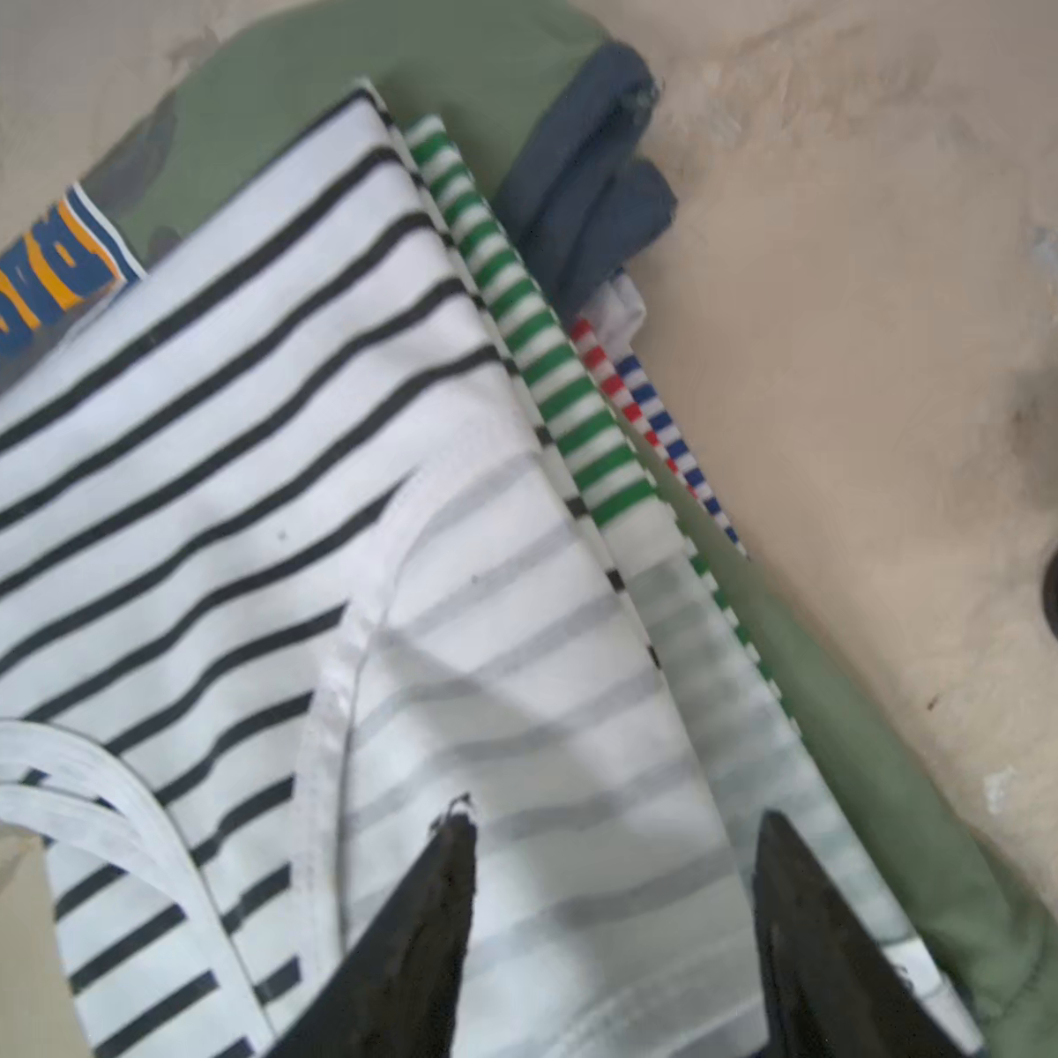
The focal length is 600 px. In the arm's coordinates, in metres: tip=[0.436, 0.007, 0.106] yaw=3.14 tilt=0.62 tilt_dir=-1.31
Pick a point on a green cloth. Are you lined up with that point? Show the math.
Green cloth: pixel (990, 931)
Spot straight below the gripper: (646, 797)
Gap right in the picture ≈ 0.079 m
Gap up in the picture ≈ -0.034 m
Picture right, in the arm's axes = (cos(yaw), sin(yaw)) = (cos(3.14), sin(3.14)) = (-1.000, 0.002)
Picture up, in the arm's axes = (-sin(yaw), cos(yaw)) = (-0.002, -1.000)
Move = gap right * picture right + gap up * picture up = 0.079 * (-1.000, 0.002) + (-0.034) * (-0.002, -1.000) = (-0.079, 0.034) m
New position = tip + move = (0.436, 0.007) + (-0.079, 0.034) = (0.357, 0.041) m
Length of the move = sqrt((-0.079)^2 + 0.034^2) = 0.086 m
Lined up (within 0.02 m)? 0.086 >= 0.02, so no
